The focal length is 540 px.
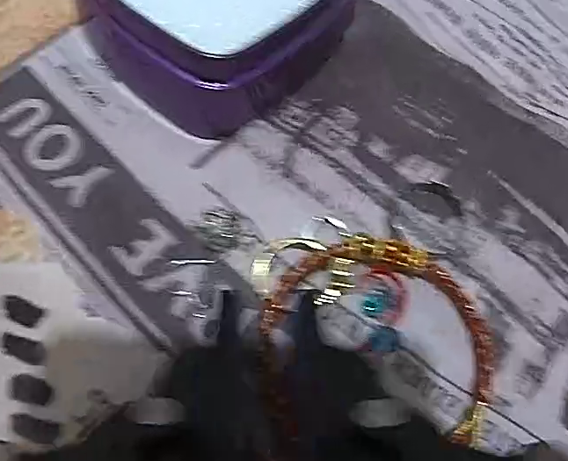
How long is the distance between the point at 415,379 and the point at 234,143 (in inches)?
3.18

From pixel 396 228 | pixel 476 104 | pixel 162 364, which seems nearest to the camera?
pixel 162 364

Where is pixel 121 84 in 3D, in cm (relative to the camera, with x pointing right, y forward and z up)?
(-4.9, 15.4, 4.4)

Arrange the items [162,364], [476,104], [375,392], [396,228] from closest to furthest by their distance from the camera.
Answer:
1. [375,392]
2. [162,364]
3. [396,228]
4. [476,104]

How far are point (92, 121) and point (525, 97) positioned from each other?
14.5cm

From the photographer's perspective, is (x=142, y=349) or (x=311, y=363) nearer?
(x=311, y=363)

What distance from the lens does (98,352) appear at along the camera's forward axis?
4.51 inches

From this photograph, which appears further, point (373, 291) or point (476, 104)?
point (476, 104)

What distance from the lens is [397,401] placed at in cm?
8.5

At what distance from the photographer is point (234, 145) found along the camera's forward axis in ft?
0.497

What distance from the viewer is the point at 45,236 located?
12.6 cm

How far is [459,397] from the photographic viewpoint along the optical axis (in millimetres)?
124

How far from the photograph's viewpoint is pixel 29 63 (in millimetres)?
151

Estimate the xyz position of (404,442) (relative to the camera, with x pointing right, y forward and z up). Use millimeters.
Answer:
(18, 76, -32)

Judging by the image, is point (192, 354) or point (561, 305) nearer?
point (192, 354)

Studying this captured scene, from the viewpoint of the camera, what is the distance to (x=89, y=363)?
0.367ft

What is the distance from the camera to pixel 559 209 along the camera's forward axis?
15.0 cm

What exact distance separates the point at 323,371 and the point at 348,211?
0.058m

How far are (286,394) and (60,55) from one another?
123mm

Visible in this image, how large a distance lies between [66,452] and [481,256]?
11.4 centimetres

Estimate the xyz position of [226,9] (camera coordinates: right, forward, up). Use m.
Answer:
(-0.016, 0.145, 0.063)

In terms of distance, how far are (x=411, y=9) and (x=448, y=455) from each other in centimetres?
16.2

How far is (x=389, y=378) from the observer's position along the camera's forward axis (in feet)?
0.407
